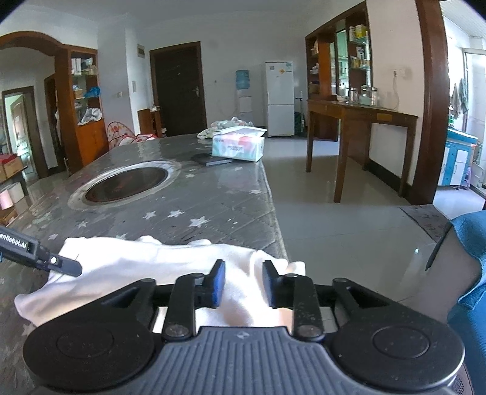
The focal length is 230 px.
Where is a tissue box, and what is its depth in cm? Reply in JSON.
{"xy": [238, 147], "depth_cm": 54.4}
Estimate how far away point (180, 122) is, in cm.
427.0
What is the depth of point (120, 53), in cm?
267.1
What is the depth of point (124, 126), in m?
3.255
